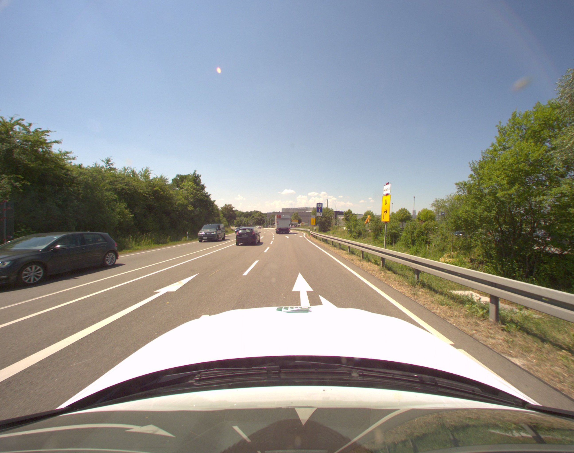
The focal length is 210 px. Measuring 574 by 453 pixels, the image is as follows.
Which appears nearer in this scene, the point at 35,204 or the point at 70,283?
the point at 70,283

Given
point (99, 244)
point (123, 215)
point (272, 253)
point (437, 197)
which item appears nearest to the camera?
point (99, 244)

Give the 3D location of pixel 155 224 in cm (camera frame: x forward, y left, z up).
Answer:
(2351, 1486, 8)

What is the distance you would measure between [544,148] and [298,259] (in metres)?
11.8

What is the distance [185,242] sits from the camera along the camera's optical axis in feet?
69.8

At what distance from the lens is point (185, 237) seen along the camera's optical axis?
27071 millimetres

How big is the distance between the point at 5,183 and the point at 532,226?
2835cm

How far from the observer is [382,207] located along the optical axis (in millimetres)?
7679

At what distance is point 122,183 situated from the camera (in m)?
19.8

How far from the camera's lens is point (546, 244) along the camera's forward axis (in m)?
12.0

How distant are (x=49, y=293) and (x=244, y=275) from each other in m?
4.65

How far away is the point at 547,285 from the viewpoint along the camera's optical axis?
11352mm

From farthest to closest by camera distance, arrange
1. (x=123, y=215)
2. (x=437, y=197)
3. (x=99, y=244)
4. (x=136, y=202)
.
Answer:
(x=437, y=197) > (x=136, y=202) > (x=123, y=215) > (x=99, y=244)

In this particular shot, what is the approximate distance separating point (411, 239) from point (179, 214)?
100 feet

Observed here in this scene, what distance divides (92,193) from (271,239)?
1560cm

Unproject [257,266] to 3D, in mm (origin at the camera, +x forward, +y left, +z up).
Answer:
(8132, 1270, -1561)

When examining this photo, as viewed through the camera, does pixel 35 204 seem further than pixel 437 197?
No

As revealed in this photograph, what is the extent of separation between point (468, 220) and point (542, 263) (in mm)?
5460

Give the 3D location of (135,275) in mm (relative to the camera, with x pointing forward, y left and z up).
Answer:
(6884, 4994, -1606)

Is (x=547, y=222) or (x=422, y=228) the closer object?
(x=547, y=222)

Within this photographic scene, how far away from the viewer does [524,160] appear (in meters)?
8.89

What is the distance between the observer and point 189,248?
53.6 feet

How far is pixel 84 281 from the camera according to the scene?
6.36m
